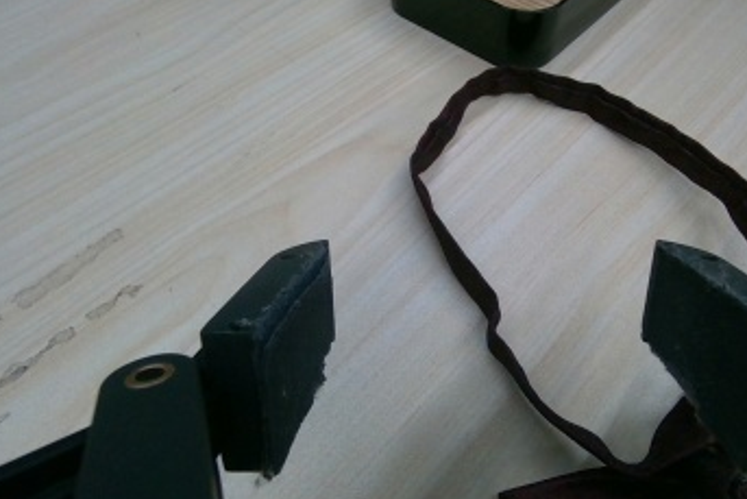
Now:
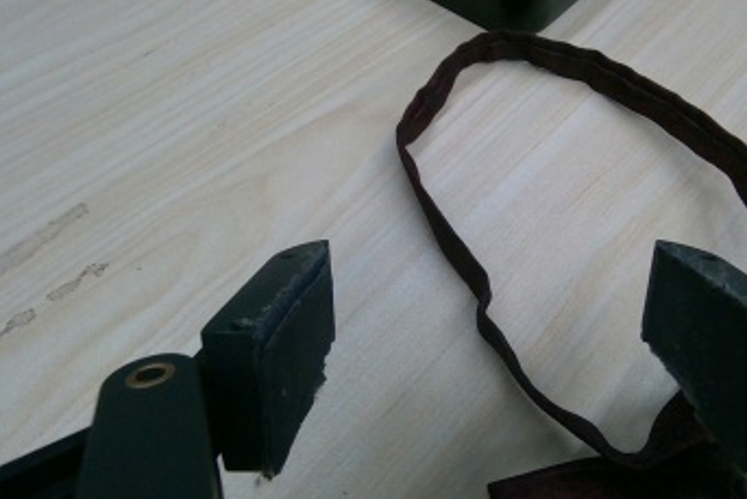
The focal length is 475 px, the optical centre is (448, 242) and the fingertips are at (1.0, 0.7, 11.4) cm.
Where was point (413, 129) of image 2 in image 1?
[425, 158]
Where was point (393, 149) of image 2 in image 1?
[407, 177]
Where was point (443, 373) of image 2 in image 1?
[455, 389]
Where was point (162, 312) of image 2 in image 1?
[192, 331]
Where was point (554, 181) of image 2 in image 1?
[558, 207]
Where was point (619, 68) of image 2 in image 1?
[618, 101]
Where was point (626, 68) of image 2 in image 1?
[624, 101]
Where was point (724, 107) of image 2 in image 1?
[717, 138]
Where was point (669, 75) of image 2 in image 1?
[665, 107]
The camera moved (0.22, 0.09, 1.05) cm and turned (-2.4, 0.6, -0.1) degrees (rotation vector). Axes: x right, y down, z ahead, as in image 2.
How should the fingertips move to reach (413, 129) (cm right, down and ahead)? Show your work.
Same point in image 1: (425, 158)
Lens distortion: small
With the camera's turn undone = (425, 158) rotated by (2.4, -0.6, 0.1) degrees = (420, 137)
Parallax in y = 137 − 129 = 8 px, too small to triangulate
Depth by eye ≈ 17.4 cm
Right of the camera = (x − centre x) × depth / focal length = (413 − 448) × 17.4 / 475 = -1.3 cm
Down from the camera = (y − centre y) × depth / focal length = (129 − 242) × 17.4 / 475 = -4.1 cm
From the fingertips = (right, down, depth) − fingertips = (-1.3, -4.1, 17.4) − (1.0, 0.7, 11.4) = (-2.3, -4.8, 6.0) cm
Between the fingers? no
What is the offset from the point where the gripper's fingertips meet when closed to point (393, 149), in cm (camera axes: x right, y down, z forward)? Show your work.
Same point in image 1: (407, 177)
Lens distortion: small
With the camera's turn undone = (407, 177) rotated by (2.4, -0.6, 0.1) degrees = (402, 156)
Parallax in x = 402 − 393 = 9 px, too small to triangulate
Depth by eye ≈ 17.6 cm
Right of the camera = (x − centre x) × depth / focal length = (393 − 448) × 17.6 / 475 = -2.0 cm
Down from the camera = (y − centre y) × depth / focal length = (149 − 242) × 17.6 / 475 = -3.4 cm
From the fingertips = (right, down, depth) − fingertips = (-2.0, -3.4, 17.6) − (1.0, 0.7, 11.4) = (-3.0, -4.1, 6.2) cm
Between the fingers? no
